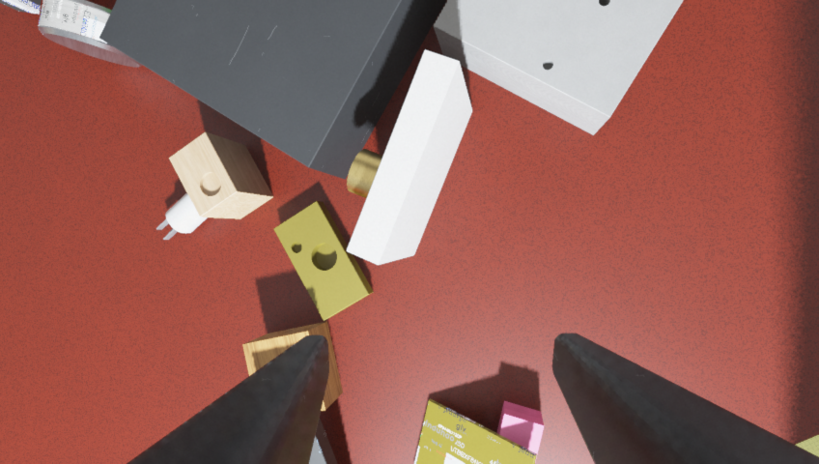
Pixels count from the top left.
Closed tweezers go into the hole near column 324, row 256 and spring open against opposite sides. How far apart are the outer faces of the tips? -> 2.5 centimetres.
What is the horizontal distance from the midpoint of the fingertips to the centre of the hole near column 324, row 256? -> 14.5 centimetres.
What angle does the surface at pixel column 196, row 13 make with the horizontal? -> 0 degrees.
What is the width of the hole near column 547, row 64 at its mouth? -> 0.8 centimetres.
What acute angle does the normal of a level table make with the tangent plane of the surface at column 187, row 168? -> 90 degrees.
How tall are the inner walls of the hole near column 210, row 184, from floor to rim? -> 0.4 centimetres.
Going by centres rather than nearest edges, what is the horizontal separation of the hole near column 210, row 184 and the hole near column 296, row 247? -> 7.9 centimetres.
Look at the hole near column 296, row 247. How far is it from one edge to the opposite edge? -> 1.1 centimetres.
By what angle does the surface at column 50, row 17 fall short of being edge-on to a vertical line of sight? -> 85 degrees.
